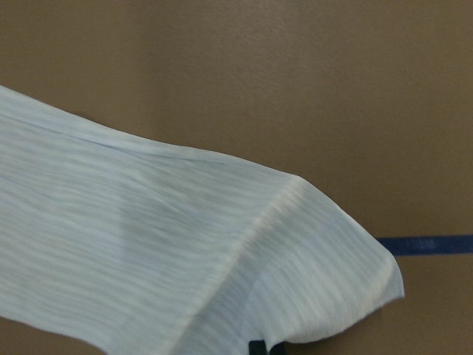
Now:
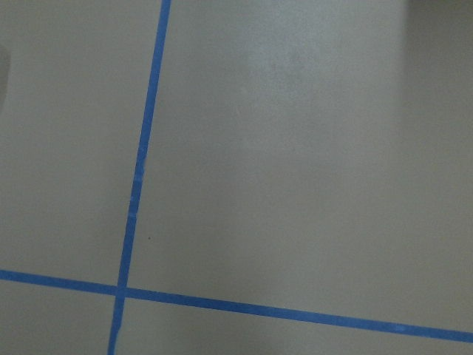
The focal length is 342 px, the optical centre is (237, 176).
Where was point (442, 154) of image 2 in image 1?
out of view
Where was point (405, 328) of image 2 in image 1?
[436, 241]
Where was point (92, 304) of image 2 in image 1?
out of view
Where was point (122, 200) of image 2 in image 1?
out of view
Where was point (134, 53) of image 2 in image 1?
out of view
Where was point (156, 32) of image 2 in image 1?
out of view
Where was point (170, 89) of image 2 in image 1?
out of view
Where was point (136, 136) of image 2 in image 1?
out of view
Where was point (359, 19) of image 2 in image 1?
out of view
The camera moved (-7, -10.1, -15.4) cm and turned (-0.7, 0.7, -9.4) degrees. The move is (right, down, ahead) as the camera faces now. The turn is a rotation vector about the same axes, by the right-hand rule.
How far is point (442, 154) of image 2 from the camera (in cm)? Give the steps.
Match in image 1: out of view, so can't triangulate
Estimated depth ≈ 35.1 cm
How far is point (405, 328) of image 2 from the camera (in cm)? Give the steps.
Match in image 1: (436, 241)
Lens distortion: small
With the camera's turn undone = (436, 241) rotated by (0.7, -0.7, 9.4) degrees = (417, 267)
Parallax in y = 267 − 328 = -61 px
Pixels from centre = 267 − 176 = 91 px
Depth = (focal length × move down − pixels from centre × move ahead) ÷ parallax = (342 × (-10.1) − 91 × (-15.4)) ÷ (-61) = (-3454.2 − (-1401.4)) ÷ (-61) = -2052.8 ÷ (-61) = 33.7 cm
